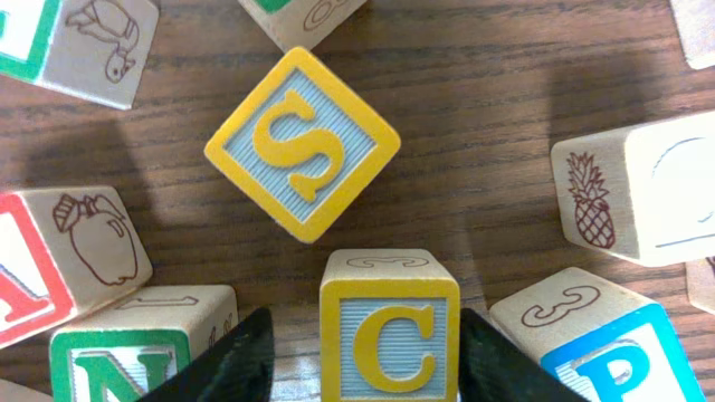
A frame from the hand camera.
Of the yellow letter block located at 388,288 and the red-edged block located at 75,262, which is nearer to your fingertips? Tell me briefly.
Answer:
The closer one is the yellow letter block.
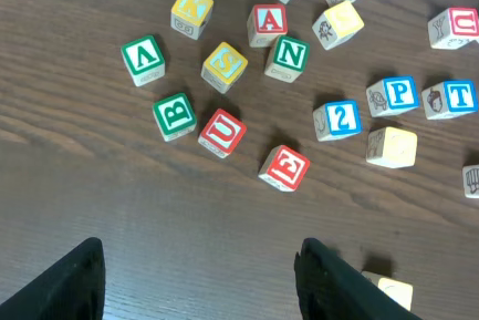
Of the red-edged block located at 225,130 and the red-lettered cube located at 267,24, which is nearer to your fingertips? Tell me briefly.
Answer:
The closer one is the red-edged block.
